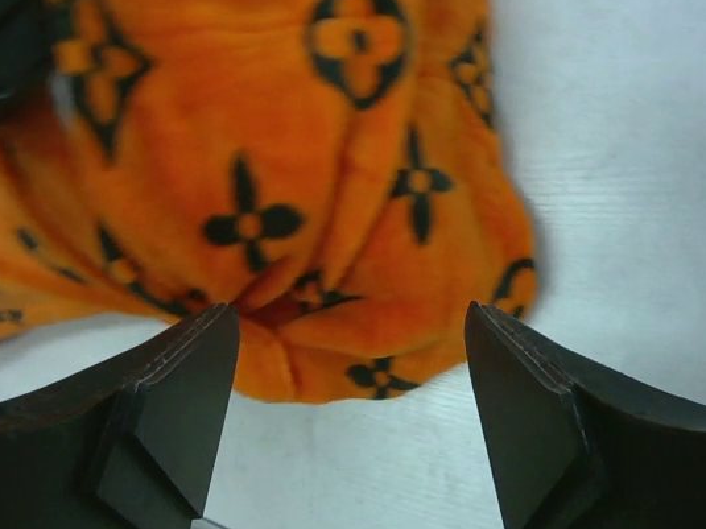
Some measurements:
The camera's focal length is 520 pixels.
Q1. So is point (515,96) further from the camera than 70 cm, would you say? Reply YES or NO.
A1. NO

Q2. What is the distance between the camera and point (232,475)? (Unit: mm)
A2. 420 mm

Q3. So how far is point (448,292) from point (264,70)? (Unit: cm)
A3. 14 cm

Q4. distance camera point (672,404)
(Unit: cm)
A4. 8 cm

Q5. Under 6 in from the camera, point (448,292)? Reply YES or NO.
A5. NO

